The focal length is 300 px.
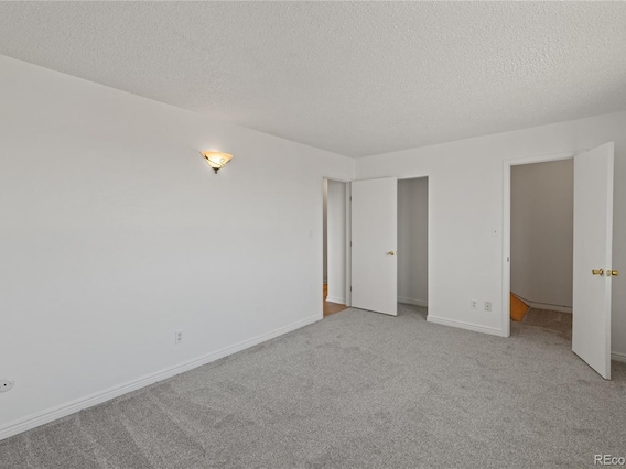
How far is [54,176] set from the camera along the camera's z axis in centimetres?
210

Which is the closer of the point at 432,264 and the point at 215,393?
the point at 215,393

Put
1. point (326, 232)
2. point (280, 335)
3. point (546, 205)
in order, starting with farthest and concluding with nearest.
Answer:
point (326, 232)
point (546, 205)
point (280, 335)

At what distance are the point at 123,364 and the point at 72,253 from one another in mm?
973

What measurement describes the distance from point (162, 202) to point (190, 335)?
4.13 ft

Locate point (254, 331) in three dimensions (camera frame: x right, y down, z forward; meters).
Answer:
(-0.66, 1.09, 3.41)

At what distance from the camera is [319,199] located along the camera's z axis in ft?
13.9

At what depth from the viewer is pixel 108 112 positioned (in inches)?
91.9

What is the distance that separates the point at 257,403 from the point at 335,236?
131 inches

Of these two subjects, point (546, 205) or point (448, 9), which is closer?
point (448, 9)

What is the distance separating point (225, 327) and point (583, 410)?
9.85 ft

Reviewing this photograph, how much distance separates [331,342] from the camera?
3438 millimetres

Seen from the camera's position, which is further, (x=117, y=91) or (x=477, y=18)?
(x=117, y=91)

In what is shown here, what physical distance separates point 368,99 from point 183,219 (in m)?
1.95

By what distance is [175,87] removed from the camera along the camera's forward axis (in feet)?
7.72

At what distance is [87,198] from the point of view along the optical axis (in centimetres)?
224

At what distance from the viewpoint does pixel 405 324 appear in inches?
161

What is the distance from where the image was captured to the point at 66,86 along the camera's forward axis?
2150mm

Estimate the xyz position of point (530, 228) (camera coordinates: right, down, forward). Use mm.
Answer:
(3491, -98, 4872)

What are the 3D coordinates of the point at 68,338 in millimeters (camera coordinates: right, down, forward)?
(-1752, 747, 2177)

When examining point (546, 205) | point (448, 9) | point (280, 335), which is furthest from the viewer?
point (546, 205)

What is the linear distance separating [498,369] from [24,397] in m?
3.69

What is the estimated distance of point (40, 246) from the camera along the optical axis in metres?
2.05
